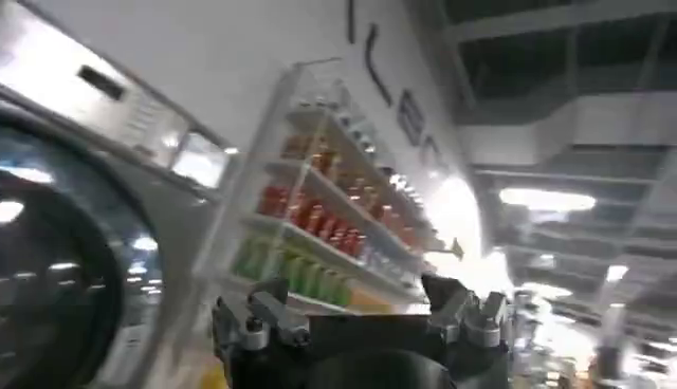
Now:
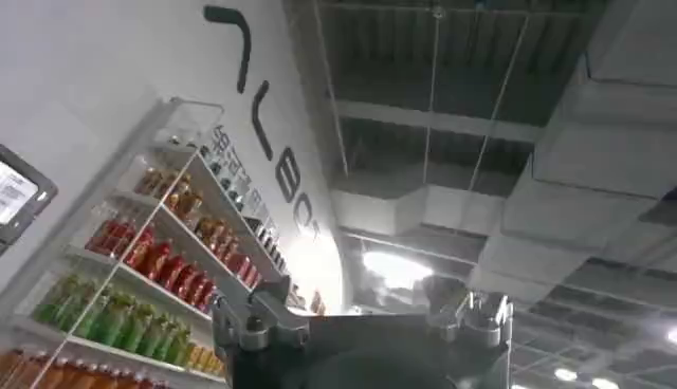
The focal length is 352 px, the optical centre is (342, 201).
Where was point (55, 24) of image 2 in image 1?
[195, 20]
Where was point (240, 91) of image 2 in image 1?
[351, 42]
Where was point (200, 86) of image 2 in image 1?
[315, 45]
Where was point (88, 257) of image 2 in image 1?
[258, 219]
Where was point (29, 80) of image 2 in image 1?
[188, 76]
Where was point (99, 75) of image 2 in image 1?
[234, 57]
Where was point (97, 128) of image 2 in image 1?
[242, 106]
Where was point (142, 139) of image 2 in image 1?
[279, 107]
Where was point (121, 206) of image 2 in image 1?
[273, 172]
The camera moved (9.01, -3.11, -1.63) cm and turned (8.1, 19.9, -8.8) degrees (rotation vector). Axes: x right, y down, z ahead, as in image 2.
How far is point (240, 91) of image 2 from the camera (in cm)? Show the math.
Match in image 1: (351, 42)
Lens distortion: small
Without the rotation = (351, 42) rotated by (-8.1, -19.9, 8.8) degrees = (249, 88)
Parallax in x = 249 - 240 = 9 px, too small to triangulate
Depth ≈ 272.4 cm
